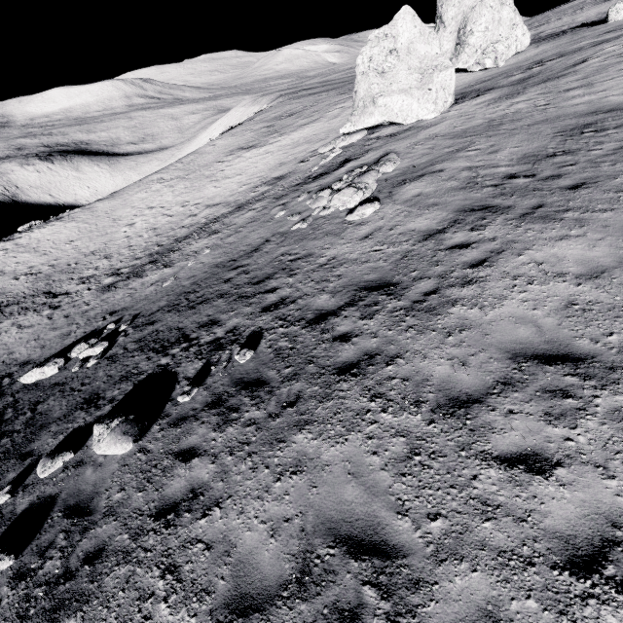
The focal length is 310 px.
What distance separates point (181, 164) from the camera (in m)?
41.6

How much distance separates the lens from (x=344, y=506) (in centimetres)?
449

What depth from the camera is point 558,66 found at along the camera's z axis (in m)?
18.4

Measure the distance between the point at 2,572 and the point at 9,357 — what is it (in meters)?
16.2

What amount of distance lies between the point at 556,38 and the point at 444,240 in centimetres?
3223

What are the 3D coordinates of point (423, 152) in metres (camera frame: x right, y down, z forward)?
(5.43, -7.69, 15.05)

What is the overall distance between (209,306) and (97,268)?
20.8m

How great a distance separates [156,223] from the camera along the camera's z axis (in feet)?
99.0

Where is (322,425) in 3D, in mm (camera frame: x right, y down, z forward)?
(203, 2070, 5637)

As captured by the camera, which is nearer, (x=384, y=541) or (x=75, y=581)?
(x=384, y=541)

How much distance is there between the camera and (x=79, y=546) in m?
5.57

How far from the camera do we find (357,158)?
19.1 meters

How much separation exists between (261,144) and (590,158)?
108 feet

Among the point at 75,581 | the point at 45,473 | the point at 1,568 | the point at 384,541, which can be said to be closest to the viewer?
the point at 384,541

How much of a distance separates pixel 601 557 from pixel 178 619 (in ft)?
16.7

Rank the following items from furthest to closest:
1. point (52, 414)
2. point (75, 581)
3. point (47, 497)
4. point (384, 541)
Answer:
point (52, 414), point (47, 497), point (75, 581), point (384, 541)

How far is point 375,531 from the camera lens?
4.12 meters

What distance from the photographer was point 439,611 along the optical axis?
3.35m

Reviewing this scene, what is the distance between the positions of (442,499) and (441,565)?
28.1 inches

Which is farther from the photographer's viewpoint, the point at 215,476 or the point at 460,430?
the point at 215,476

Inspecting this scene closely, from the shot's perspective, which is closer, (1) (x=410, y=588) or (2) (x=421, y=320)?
(1) (x=410, y=588)

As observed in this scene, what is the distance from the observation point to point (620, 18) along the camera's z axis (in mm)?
24547

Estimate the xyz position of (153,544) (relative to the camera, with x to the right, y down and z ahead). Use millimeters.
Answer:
(-2563, 3777, 5047)
